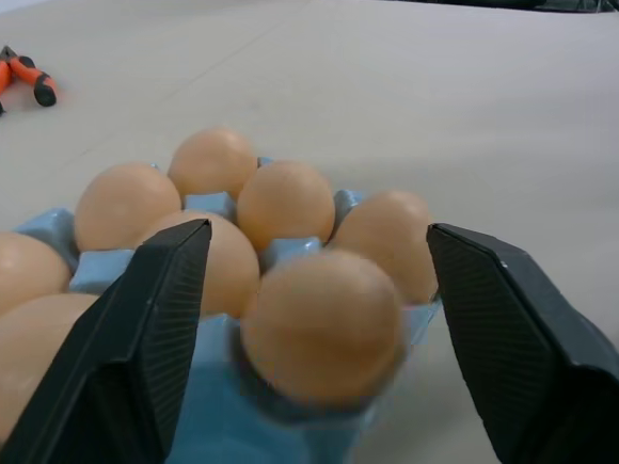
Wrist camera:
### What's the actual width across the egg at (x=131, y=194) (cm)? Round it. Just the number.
4

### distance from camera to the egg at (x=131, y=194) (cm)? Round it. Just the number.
17

